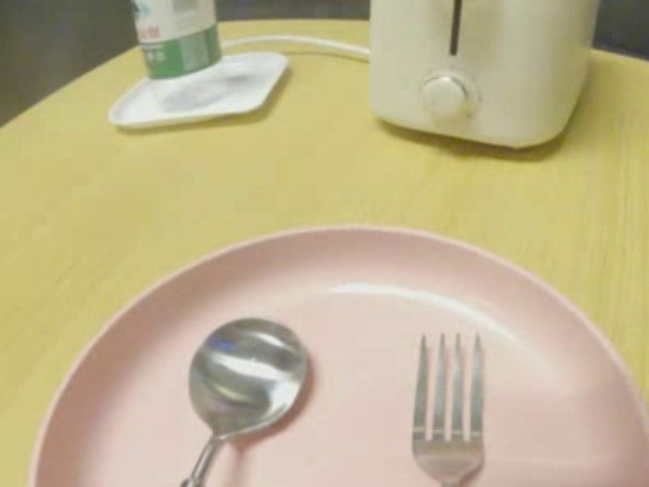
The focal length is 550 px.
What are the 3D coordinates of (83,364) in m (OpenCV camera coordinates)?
(-0.097, 0.048, 0.198)

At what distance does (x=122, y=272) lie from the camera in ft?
0.97

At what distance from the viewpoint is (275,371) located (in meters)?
0.21

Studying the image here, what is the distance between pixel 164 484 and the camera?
181 millimetres

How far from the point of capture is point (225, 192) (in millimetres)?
341

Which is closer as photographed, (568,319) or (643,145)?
(568,319)

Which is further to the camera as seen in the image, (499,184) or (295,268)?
(499,184)

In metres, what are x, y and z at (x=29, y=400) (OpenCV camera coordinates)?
(-0.149, 0.075, 0.233)

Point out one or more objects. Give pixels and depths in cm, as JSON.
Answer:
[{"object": "toaster", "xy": [486, 31], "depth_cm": 28.1}, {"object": "fork", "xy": [445, 427], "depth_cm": 18.2}, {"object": "pink plate", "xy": [552, 400], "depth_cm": 18.4}, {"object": "spoon", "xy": [246, 378], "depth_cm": 20.5}, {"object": "white tray", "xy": [206, 93], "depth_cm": 44.5}]

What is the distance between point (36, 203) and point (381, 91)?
0.26 meters

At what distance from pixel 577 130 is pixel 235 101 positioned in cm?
26.3

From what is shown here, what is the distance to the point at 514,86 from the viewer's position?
29.9 centimetres

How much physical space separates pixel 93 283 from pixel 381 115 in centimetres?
21.5

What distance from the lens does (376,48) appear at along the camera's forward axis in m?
0.33

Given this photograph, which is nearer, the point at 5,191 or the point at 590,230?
the point at 590,230

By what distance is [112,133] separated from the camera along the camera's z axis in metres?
0.44

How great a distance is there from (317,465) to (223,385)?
51mm

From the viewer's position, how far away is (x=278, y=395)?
0.20m
